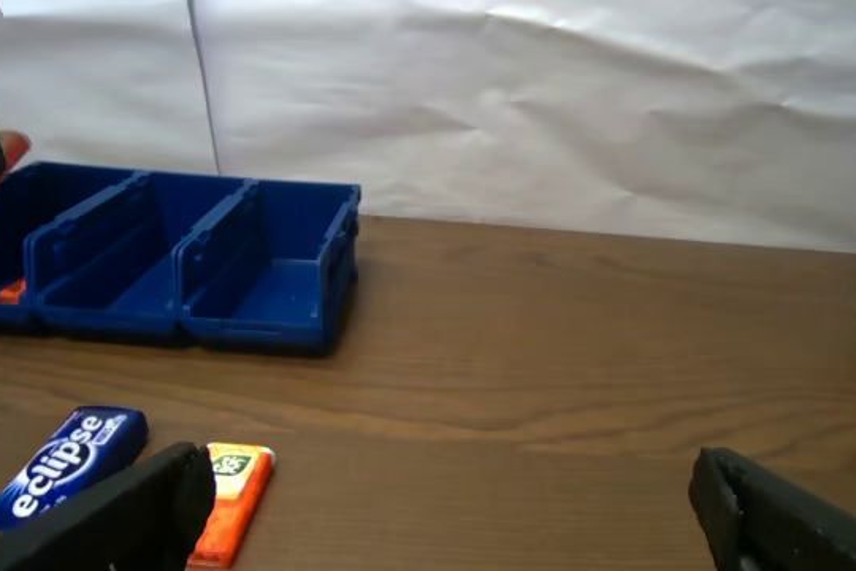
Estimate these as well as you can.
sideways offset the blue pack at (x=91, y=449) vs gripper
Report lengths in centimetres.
About 19.2 centimetres to the left.
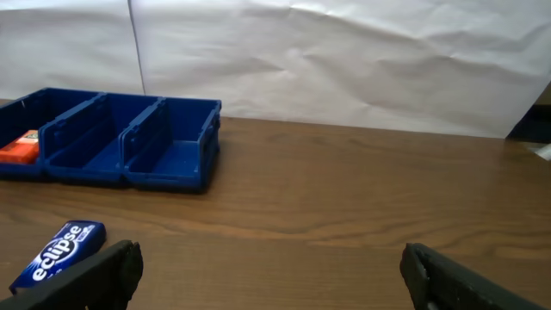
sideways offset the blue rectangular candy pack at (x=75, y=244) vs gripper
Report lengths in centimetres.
About 19.2 centimetres to the left.
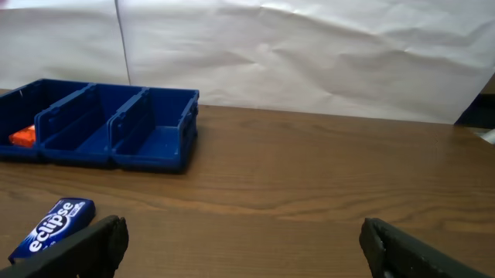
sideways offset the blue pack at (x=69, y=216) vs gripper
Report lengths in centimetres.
About 19.1 centimetres to the left.
